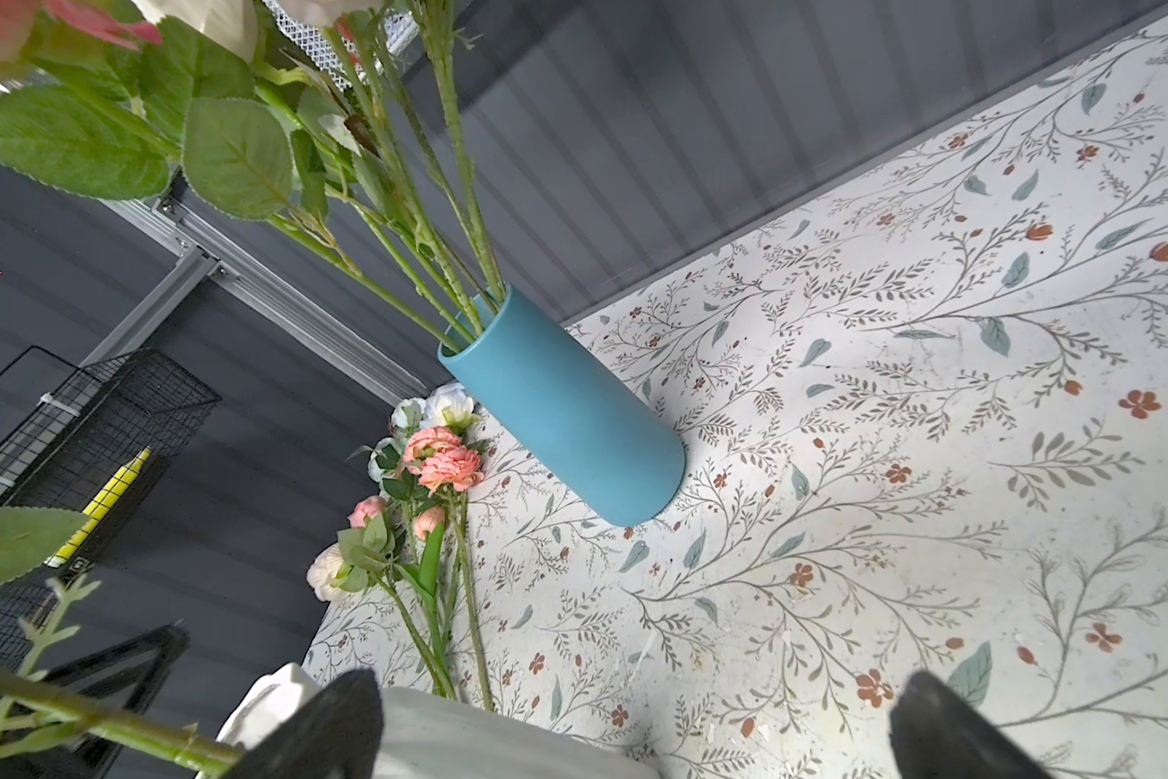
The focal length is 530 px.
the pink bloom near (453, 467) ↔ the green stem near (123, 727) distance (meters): 0.51
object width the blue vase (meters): 0.08
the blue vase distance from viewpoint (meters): 0.36
